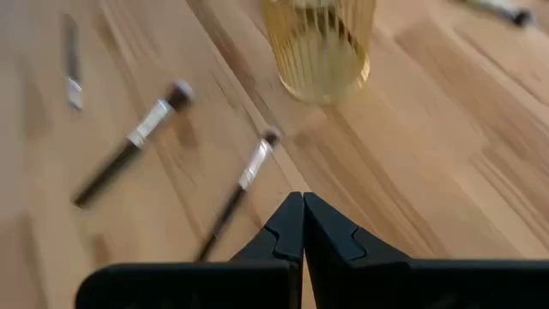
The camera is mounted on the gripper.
- In this image, is the spot at pixel column 187, row 182 over 40 cm away from the camera? (Y/N)
= N
- Which has the lower depth value, the spot at pixel column 71, row 27 or the spot at pixel column 481, row 111?
= spot at pixel column 481, row 111
- Say the depth of the spot at pixel column 366, row 84. [centimeters] Digits only.
= 23.5
